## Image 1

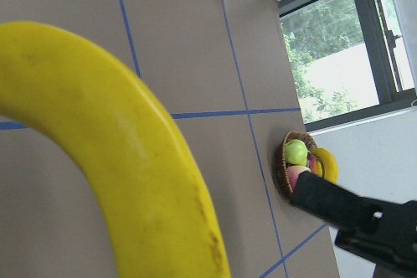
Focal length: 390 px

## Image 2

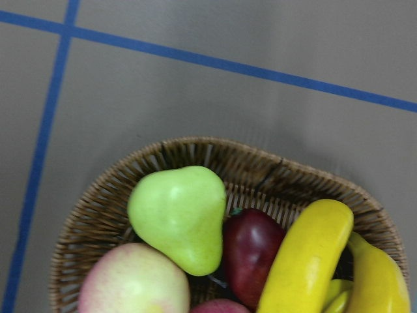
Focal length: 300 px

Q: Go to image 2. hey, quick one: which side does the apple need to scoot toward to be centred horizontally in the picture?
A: right
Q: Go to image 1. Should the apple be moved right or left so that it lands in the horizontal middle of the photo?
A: left
